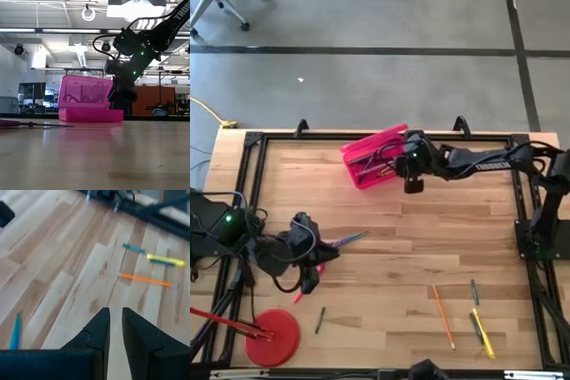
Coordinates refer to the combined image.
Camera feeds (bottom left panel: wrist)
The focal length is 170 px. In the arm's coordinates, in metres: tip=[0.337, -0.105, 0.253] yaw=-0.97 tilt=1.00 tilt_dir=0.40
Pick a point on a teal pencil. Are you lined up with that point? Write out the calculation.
Teal pencil: at (15, 332)
Spot straight below the gripper: (67, 376)
Gap right in the image ≈ -0.106 m
Gap up in the image ≈ 0.068 m
Image right, in the arm's axes = (cos(yaw), sin(yaw)) = (cos(-0.97), sin(-0.97)) = (0.565, -0.825)
Image up, in the arm's axes = (-sin(yaw), cos(yaw)) = (0.825, 0.565)
Move = gap right * image right + gap up * image up = -0.106 * (0.565, -0.825) + 0.068 * (0.825, 0.565) = (-0.004, 0.126) m
New position = tip + move = (0.337, -0.105) + (-0.004, 0.126) = (0.333, 0.021) m
Distance to move = sqrt((-0.004)^2 + 0.126^2) = 0.126 m
Lined up (within 0.02 m)? 0.126 >= 0.02, so no
